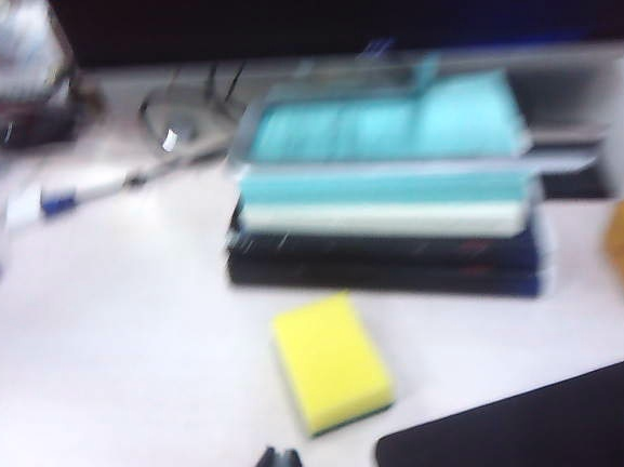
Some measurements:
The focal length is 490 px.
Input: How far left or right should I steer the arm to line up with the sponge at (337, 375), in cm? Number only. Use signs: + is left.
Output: -1.4
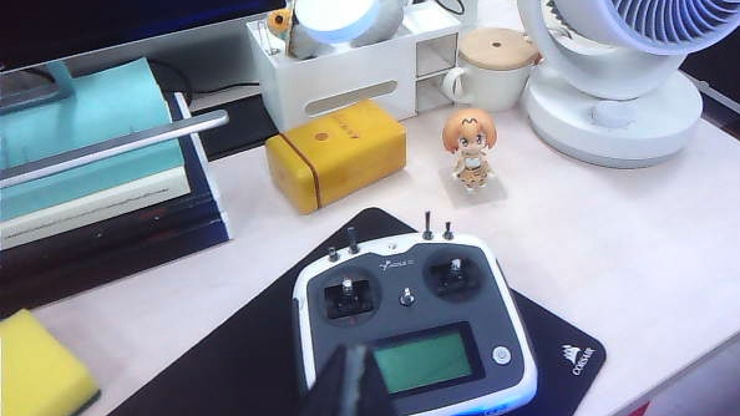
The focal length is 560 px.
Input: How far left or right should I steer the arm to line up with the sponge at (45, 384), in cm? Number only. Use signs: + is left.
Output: 26.4
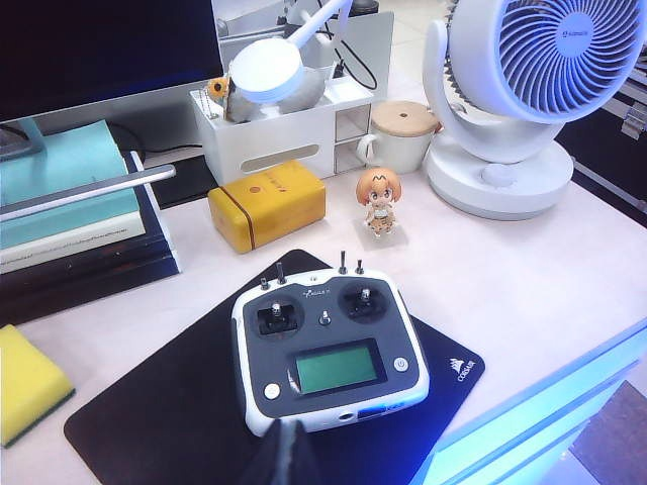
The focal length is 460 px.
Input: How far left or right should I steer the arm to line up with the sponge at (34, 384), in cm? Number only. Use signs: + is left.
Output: 26.4
